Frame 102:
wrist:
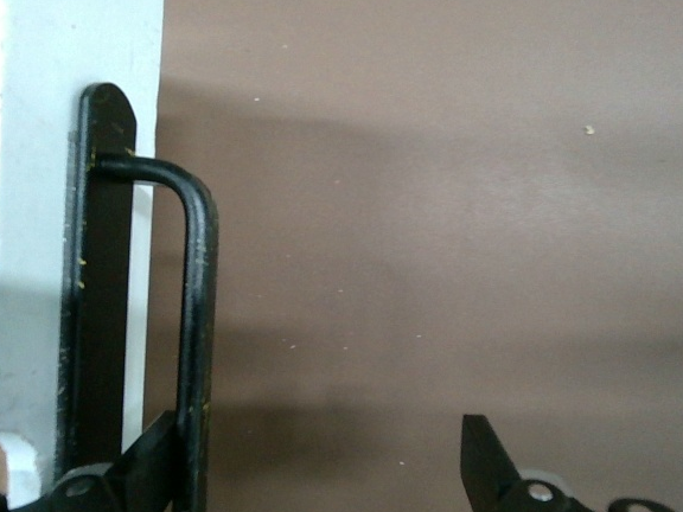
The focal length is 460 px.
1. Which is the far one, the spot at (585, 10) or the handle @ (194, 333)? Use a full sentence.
Between the spot at (585, 10) and the handle @ (194, 333), the more distant from the lens is the spot at (585, 10).
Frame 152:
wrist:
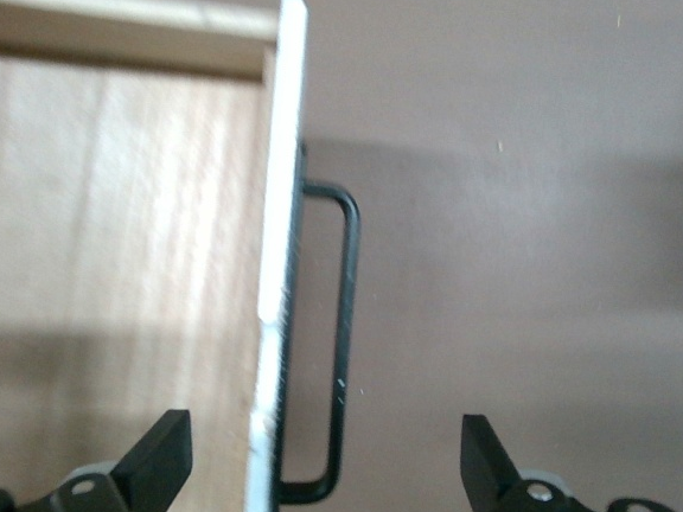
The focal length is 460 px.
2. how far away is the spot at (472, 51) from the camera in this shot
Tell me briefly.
The spot at (472, 51) sits 39.3 cm from the camera.
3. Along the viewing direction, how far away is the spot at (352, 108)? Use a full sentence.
Measured from the camera, the spot at (352, 108) is 39.0 cm away.
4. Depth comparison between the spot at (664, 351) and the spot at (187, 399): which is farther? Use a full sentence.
Of the two, the spot at (664, 351) and the spot at (187, 399), the farther is the spot at (664, 351).
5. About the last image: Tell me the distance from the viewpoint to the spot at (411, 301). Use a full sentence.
Along the camera's viewing axis, the spot at (411, 301) is 38.9 cm out.
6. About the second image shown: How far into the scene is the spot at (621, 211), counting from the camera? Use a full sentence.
The distance from the camera to the spot at (621, 211) is 39.5 cm.
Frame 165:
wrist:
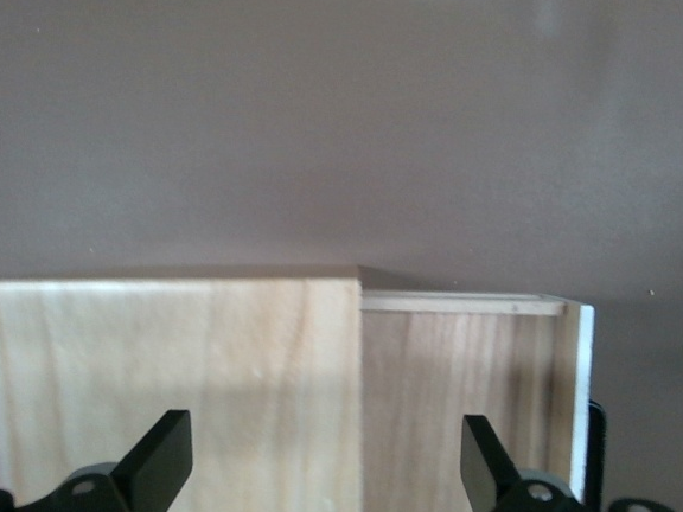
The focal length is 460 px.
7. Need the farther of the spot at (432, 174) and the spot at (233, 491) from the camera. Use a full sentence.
Comparing the spot at (432, 174) with the spot at (233, 491), the object at greater depth is the spot at (432, 174).
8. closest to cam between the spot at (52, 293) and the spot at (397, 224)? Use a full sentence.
Of the spot at (52, 293) and the spot at (397, 224), the lower depth value goes to the spot at (52, 293).
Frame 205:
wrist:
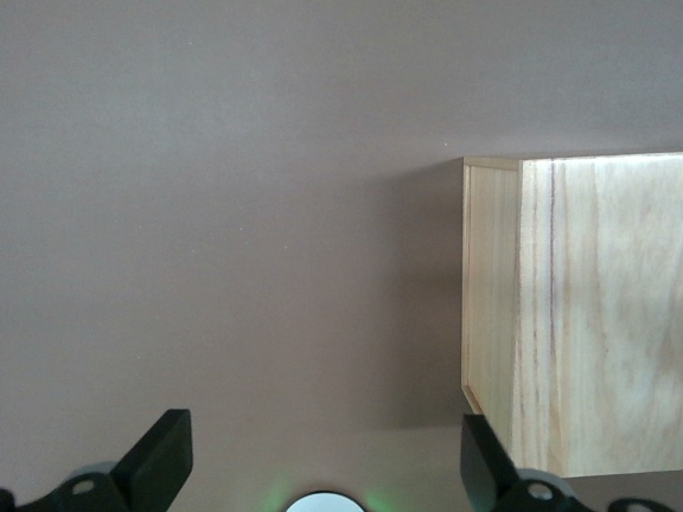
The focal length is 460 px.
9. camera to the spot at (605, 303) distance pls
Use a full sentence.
In this image, the depth of the spot at (605, 303) is roughly 44.4 cm.
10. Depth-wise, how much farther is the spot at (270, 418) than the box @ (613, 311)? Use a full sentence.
The spot at (270, 418) is more remote from the camera than the box @ (613, 311) by 25.9 cm.
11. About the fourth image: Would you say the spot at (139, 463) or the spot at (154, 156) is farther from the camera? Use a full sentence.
Of the spot at (139, 463) and the spot at (154, 156), the one with the larger depth is the spot at (154, 156).
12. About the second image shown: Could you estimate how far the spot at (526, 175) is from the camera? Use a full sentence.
Seen from the camera, the spot at (526, 175) lies at a depth of 39.3 cm.
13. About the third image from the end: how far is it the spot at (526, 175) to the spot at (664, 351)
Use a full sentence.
A string stretched from the spot at (526, 175) to the spot at (664, 351) would measure 20.0 cm.
